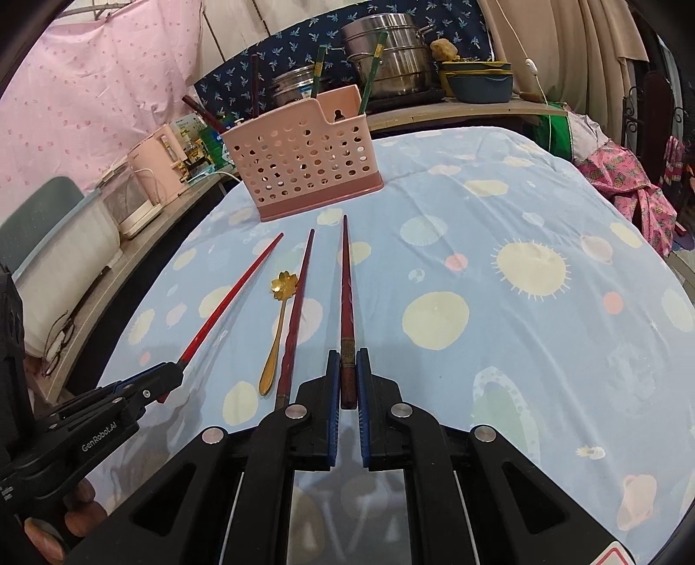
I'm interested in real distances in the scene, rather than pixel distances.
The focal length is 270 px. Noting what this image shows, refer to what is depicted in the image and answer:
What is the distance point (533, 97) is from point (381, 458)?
103.5 centimetres

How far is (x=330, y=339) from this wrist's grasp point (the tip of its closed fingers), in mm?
60

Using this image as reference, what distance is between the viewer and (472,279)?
18.6 cm

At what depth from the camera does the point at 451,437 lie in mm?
69

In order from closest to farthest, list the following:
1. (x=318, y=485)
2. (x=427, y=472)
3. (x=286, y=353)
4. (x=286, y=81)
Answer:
(x=427, y=472) < (x=318, y=485) < (x=286, y=353) < (x=286, y=81)

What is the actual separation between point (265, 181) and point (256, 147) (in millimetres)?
52

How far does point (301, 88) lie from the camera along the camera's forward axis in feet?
2.512

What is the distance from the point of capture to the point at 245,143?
11.16 inches

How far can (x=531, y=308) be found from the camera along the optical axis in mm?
152

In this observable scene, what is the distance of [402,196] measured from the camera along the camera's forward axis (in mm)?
302

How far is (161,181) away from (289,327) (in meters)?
0.785

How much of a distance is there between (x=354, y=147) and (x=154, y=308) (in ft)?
1.130

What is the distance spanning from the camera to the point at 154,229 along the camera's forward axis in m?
0.477

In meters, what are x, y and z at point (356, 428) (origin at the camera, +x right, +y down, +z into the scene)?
(0.004, 0.075, 0.136)

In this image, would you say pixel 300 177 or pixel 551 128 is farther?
pixel 551 128

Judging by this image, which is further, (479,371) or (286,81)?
(286,81)

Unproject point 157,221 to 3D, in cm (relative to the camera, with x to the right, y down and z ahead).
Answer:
(-49.3, -18.2, 54.8)

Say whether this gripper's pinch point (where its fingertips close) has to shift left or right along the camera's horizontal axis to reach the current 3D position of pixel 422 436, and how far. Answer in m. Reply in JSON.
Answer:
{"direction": "right", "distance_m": 0.019}

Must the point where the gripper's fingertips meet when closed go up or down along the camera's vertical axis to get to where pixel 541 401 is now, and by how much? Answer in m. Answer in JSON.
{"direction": "down", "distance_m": 0.024}

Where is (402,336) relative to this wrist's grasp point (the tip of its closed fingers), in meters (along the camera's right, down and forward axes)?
(0.033, -0.008, 0.043)

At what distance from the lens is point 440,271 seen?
0.661 ft

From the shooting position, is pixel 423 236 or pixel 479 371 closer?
pixel 479 371

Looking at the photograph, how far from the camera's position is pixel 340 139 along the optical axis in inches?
11.42

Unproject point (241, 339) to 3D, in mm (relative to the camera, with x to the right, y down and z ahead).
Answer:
(-92, 40, 214)

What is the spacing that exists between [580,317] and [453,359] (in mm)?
98

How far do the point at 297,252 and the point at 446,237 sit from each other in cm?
15.1

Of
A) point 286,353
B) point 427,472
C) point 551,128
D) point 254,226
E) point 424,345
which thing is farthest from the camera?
point 551,128
